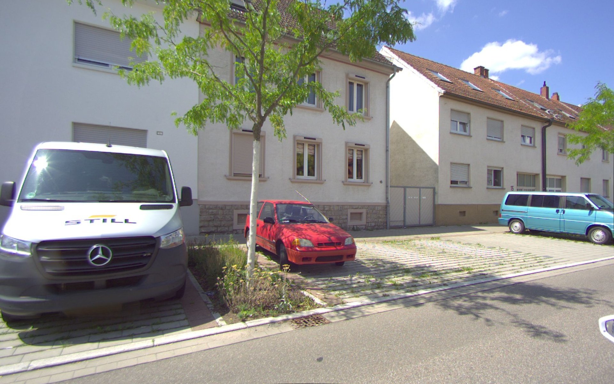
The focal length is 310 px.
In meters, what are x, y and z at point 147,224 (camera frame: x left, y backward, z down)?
(1.92, -3.74, 0.34)

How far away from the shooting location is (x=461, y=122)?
733 inches

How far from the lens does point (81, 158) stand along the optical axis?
5.23 meters

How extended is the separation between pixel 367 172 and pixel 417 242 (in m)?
5.51

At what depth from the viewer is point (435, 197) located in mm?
16993

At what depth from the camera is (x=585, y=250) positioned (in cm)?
941

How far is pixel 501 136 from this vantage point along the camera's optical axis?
65.8 feet

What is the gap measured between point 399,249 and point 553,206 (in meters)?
8.91

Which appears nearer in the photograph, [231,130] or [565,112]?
[231,130]

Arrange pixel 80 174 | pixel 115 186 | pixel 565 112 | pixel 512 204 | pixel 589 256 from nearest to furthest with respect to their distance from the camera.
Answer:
pixel 115 186
pixel 80 174
pixel 589 256
pixel 512 204
pixel 565 112

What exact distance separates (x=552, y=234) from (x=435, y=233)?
5.36 metres

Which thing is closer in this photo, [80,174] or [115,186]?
[115,186]

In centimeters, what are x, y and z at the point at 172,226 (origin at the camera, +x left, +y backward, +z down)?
(183, -421, 41)

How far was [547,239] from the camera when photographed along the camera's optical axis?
1118 cm

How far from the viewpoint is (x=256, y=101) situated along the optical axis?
16.7ft

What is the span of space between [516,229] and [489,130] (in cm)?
761

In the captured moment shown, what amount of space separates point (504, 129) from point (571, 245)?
12.1m

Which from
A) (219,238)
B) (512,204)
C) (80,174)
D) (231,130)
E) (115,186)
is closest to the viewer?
(115,186)

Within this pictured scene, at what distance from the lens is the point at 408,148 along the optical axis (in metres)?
18.8

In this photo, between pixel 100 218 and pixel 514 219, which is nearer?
pixel 100 218

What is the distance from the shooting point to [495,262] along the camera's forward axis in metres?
7.20

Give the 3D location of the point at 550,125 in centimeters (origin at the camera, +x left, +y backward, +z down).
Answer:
(-1780, -2326, -490)

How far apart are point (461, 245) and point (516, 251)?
142 centimetres
